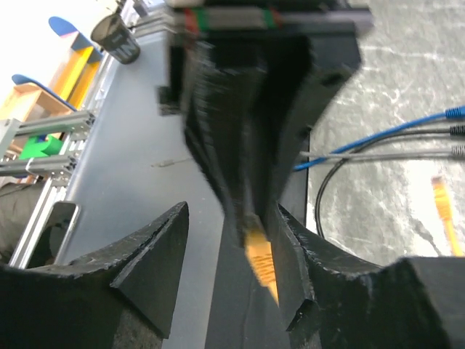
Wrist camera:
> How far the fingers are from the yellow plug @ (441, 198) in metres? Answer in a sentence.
Measured at the fingertips, my distance to the yellow plug @ (441, 198) is 0.305 m.
